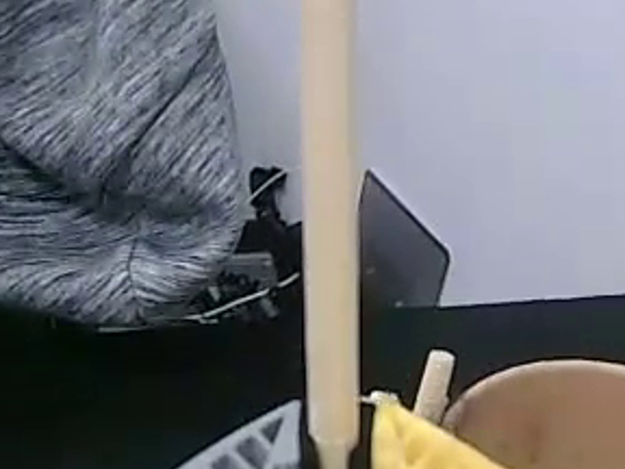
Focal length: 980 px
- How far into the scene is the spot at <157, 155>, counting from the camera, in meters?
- 0.443 m
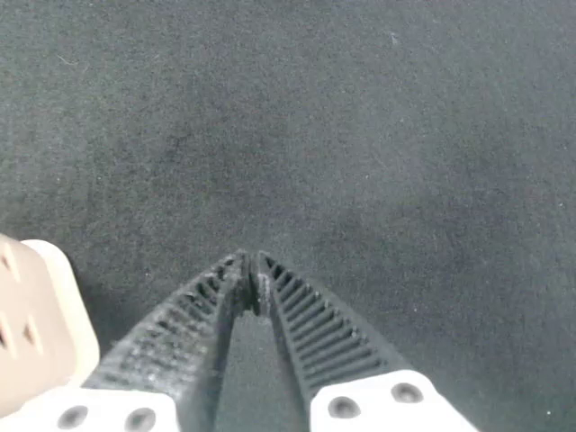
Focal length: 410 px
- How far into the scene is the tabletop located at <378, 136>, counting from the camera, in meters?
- 0.216 m
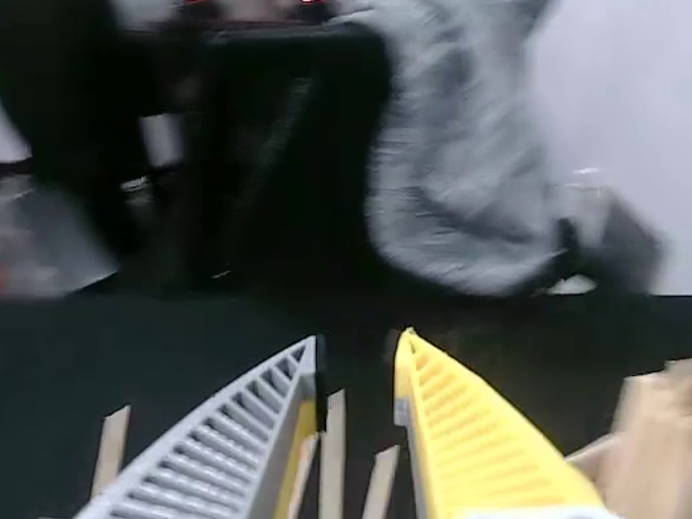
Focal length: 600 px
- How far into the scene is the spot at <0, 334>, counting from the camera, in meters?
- 0.495 m
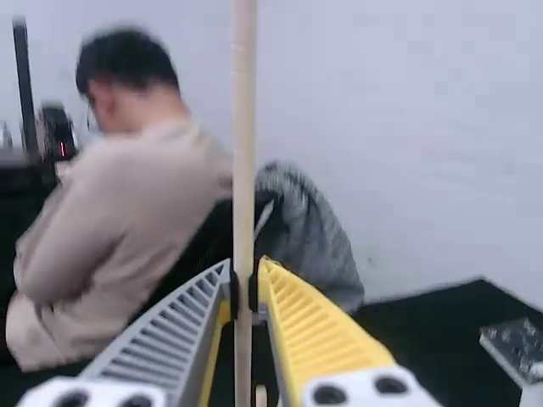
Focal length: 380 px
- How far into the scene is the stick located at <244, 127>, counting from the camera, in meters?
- 0.110 m
